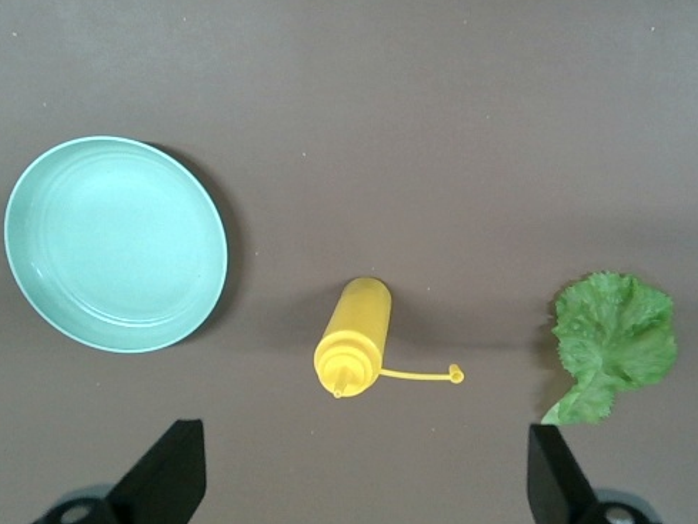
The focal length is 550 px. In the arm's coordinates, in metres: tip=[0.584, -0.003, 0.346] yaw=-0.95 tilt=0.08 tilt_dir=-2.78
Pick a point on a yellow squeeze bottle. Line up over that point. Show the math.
Yellow squeeze bottle: pixel (351, 347)
Where the gripper would land: (399, 227)
Offset right in the picture ≈ -0.030 m
Offset up in the picture ≈ -0.055 m
Picture right, in the arm's axes = (cos(yaw), sin(yaw)) = (cos(-0.95), sin(-0.95)) = (0.582, -0.813)
Picture up, in the arm's axes = (-sin(yaw), cos(yaw)) = (0.813, 0.582)
Move = offset right × picture right + offset up × picture up = -0.030 × (0.582, -0.813) + (-0.055) × (0.813, 0.582) = (-0.062, -0.008) m
Target = tip + move = (0.584, -0.003) + (-0.062, -0.008) = (0.522, -0.011) m
Distance to move = √((-0.062)² + (-0.008)²) = 0.063 m
Lined up already (within 0.02 m)? 0.063 ≥ 0.02, so no
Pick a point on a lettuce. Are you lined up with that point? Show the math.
Lettuce: pixel (614, 331)
Where the gripper would land: (399, 227)
Offset right in the picture ≈ 0.199 m
Offset up in the picture ≈ -0.100 m
Picture right, in the arm's axes = (cos(yaw), sin(yaw)) = (cos(-0.95), sin(-0.95)) = (0.582, -0.813)
Picture up, in the arm's axes = (-sin(yaw), cos(yaw)) = (0.813, 0.582)
Move = offset right × picture right + offset up × picture up = 0.199 × (0.582, -0.813) + (-0.100) × (0.813, 0.582) = (0.035, -0.220) m
Target = tip + move = (0.584, -0.003) + (0.035, -0.220) = (0.619, -0.223) m
Distance to move = √(0.035² + (-0.220)²) = 0.223 m
Lined up (within 0.02 m)? 0.223 ≥ 0.02, so no
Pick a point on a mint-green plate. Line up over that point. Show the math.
Mint-green plate: pixel (116, 239)
Where the gripper would land: (399, 227)
Offset right in the picture ≈ -0.259 m
Offset up in the picture ≈ -0.006 m
Picture right, in the arm's axes = (cos(yaw), sin(yaw)) = (cos(-0.95), sin(-0.95)) = (0.582, -0.813)
Picture up, in the arm's axes = (-sin(yaw), cos(yaw)) = (0.813, 0.582)
Move = offset right × picture right + offset up × picture up = -0.259 × (0.582, -0.813) + (-0.006) × (0.813, 0.582) = (-0.156, 0.207) m
Target = tip + move = (0.584, -0.003) + (-0.156, 0.207) = (0.428, 0.204) m
Distance to move = √((-0.156)² + 0.207²) = 0.259 m
Lined up already (within 0.02 m)? 0.259 ≥ 0.02, so no
